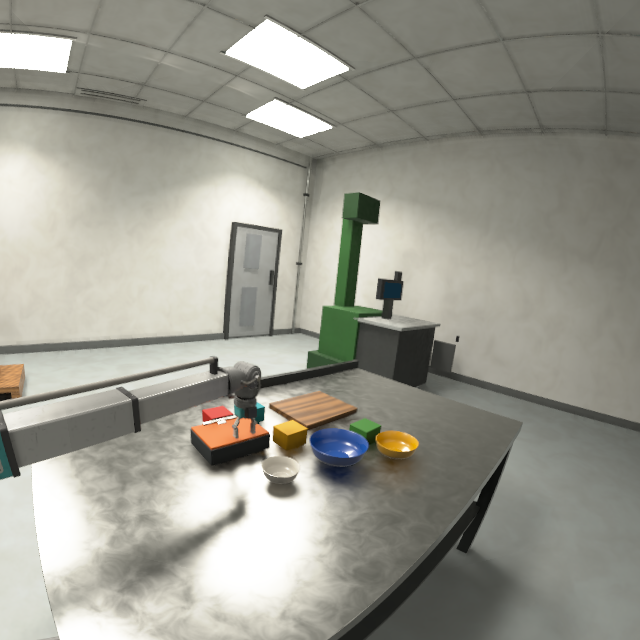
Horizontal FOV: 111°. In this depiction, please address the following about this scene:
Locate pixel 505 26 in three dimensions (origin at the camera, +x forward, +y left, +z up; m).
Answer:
(1.806, -1.676, 2.651)

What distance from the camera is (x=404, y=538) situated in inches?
25.86

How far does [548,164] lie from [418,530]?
4.980 m

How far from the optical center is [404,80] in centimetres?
323.0

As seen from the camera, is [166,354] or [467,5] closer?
[467,5]

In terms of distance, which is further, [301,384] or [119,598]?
[301,384]

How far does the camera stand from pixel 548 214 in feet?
12.066

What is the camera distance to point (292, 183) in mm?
6497

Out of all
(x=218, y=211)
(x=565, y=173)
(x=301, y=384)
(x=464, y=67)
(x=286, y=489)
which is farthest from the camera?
(x=218, y=211)

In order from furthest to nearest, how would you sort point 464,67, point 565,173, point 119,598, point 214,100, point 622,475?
point 214,100 → point 565,173 → point 464,67 → point 622,475 → point 119,598

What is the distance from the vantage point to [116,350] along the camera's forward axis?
14.507 ft

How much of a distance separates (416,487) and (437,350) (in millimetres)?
3857

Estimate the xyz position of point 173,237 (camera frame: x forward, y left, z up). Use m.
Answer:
(5.006, 2.426, 1.366)

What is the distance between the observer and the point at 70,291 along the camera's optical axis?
394.7 cm

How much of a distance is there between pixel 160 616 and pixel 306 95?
16.708 feet

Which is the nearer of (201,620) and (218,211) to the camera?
(201,620)

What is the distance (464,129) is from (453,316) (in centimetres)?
297.9

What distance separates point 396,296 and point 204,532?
159.67 inches

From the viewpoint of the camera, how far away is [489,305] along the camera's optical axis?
4.425m

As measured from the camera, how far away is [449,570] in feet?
4.328

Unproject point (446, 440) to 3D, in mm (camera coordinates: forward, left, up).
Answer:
(1181, -498, -474)

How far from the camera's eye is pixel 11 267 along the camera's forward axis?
3.204 meters

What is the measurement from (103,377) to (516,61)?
5832 mm
